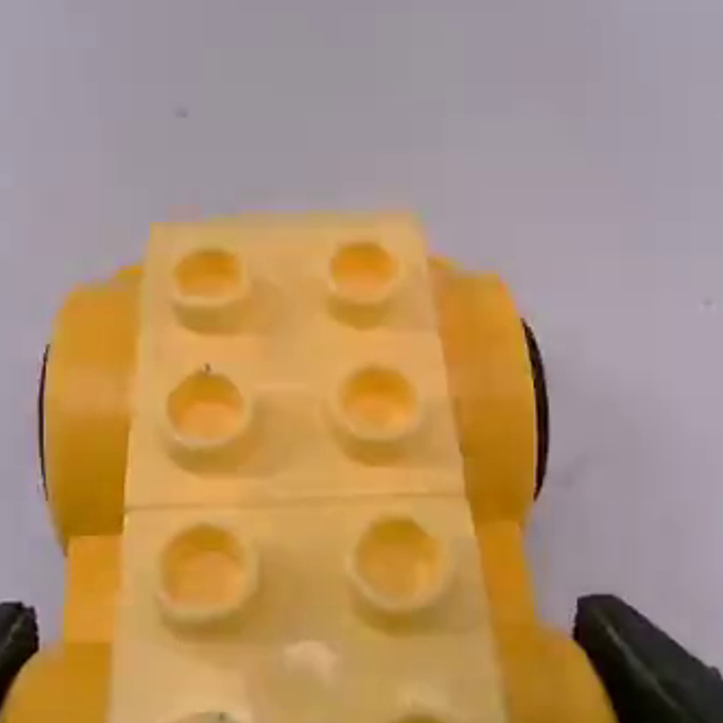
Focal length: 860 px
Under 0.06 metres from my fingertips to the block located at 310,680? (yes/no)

Yes.

